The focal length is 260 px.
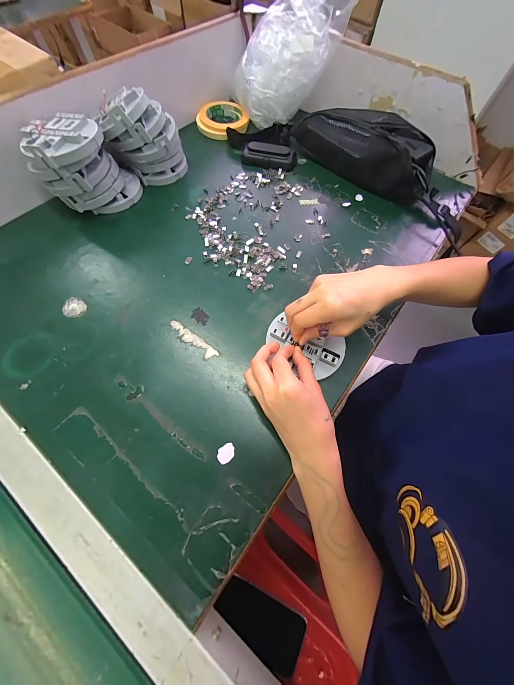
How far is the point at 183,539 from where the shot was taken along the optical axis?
0.28 m

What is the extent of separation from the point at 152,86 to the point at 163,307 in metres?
0.47

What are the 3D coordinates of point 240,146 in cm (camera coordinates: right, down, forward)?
(-3.3, -41.0, 50.1)

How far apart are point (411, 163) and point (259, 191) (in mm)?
262

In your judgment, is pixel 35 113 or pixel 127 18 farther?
pixel 127 18

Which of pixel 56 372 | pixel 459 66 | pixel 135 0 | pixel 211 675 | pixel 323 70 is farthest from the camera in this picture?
pixel 135 0

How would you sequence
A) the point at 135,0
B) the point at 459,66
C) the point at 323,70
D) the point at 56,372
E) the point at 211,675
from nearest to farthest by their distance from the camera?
the point at 211,675 < the point at 56,372 < the point at 323,70 < the point at 459,66 < the point at 135,0

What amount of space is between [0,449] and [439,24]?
175.9 cm

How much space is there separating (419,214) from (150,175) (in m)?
0.50

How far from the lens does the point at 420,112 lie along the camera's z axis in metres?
0.44

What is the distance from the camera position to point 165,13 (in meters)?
1.38

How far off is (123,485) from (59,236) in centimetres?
39.0

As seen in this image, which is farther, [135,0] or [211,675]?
[135,0]

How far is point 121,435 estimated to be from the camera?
31.2 centimetres

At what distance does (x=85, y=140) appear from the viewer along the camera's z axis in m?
0.34

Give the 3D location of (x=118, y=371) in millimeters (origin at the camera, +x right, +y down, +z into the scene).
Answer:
(-172, 33, 339)

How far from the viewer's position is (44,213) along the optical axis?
43.1cm

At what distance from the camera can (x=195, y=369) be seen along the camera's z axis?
0.34 meters

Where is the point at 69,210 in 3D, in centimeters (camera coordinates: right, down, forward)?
(-31.4, -22.7, 43.3)

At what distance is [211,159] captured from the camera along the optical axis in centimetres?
50.0

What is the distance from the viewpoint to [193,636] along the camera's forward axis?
0.25 meters

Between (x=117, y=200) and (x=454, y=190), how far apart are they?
2.092ft

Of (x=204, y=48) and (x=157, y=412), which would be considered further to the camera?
(x=204, y=48)
